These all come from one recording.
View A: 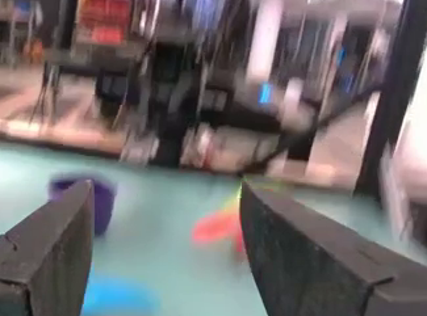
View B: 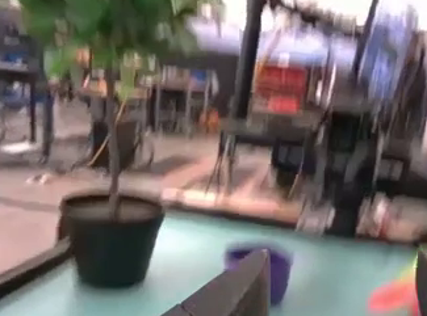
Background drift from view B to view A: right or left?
left
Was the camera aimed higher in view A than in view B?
no
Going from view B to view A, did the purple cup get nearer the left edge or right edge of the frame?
left edge
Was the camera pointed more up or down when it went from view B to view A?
down
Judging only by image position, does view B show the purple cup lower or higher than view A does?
lower
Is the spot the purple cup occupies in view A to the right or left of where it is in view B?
left
